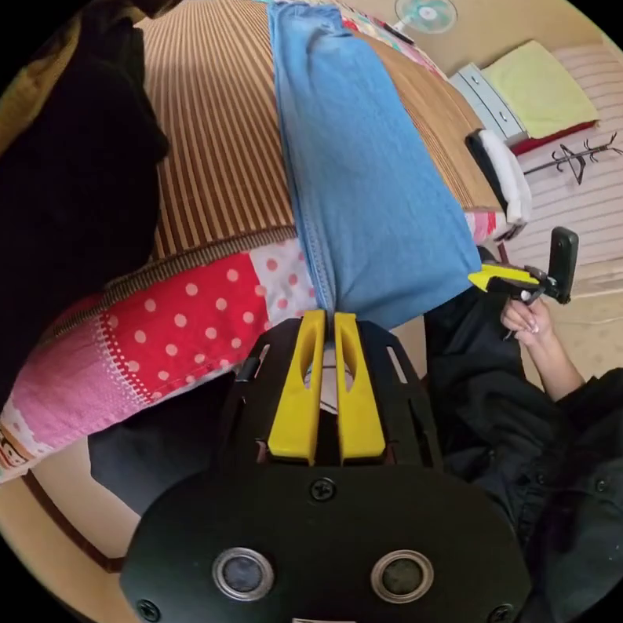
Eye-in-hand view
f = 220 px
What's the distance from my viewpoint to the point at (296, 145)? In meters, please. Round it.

Approx. 0.19 meters.

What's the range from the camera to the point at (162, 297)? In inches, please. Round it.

Approx. 6 inches.

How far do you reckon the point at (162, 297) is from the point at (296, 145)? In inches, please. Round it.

Approx. 7 inches.

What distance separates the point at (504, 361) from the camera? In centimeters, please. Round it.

Approx. 40 centimeters.

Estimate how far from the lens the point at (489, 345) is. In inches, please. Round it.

Approx. 17 inches.

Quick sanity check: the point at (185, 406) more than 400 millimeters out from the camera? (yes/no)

No.

